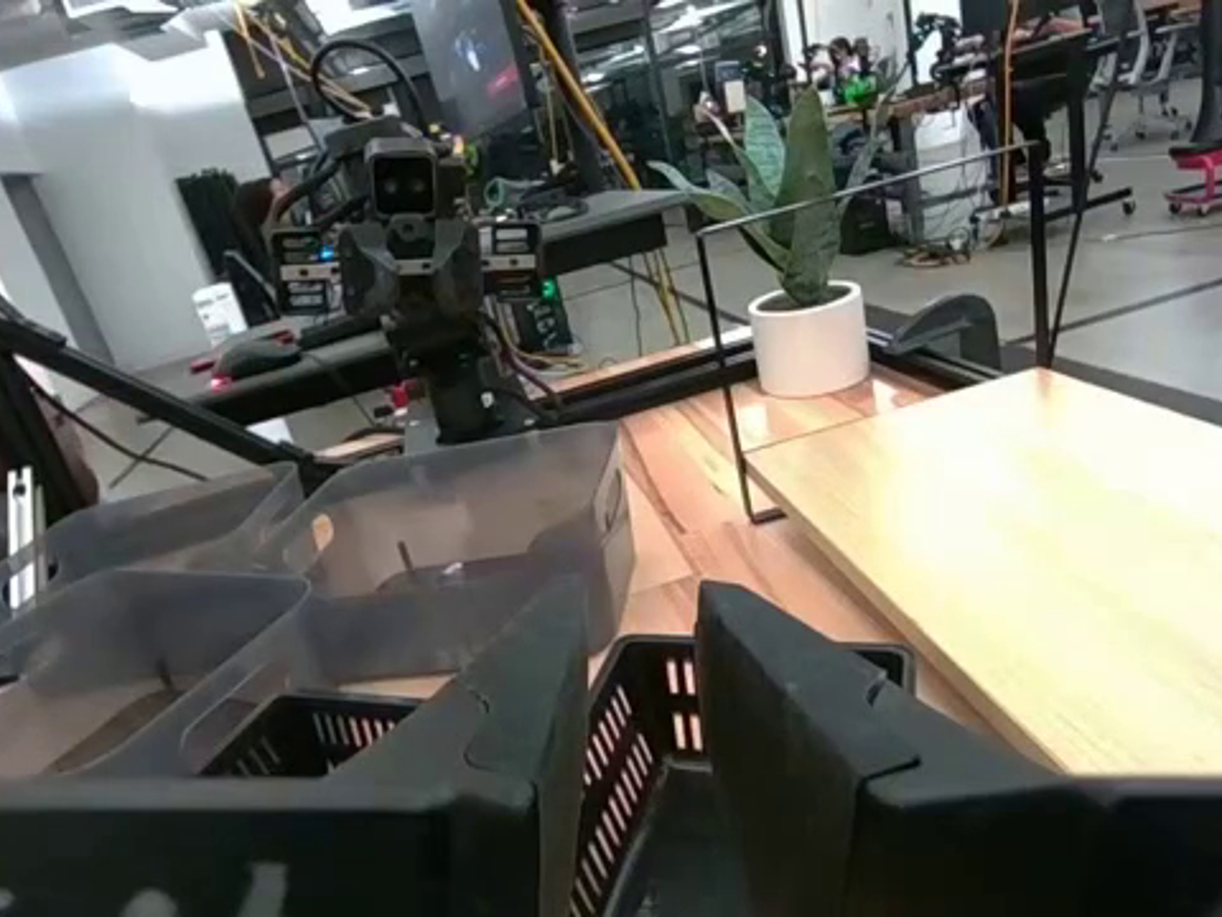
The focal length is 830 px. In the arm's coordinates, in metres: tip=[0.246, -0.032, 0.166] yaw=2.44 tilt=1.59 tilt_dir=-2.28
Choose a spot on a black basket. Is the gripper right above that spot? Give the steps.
Black basket: at (660, 864)
Spot straight below the gripper: below the image
Gap right in the image ≈ -0.025 m
Gap up in the image ≈ 0.138 m
Image right, in the arm's axes = (cos(yaw), sin(yaw)) = (cos(2.44), sin(2.44)) = (-0.764, 0.645)
Image up, in the arm's axes = (-sin(yaw), cos(yaw)) = (-0.645, -0.764)
Move = gap right * image right + gap up * image up = -0.025 * (-0.764, 0.645) + 0.138 * (-0.645, -0.764) = (-0.070, -0.122) m
Goal = tip + move = (0.246, -0.032) + (-0.070, -0.122) = (0.176, -0.154) m
Length of the move = sqrt((-0.070)^2 + (-0.122)^2) = 0.141 m
Lined up (within 0.02 m)? 0.141 >= 0.02, so no
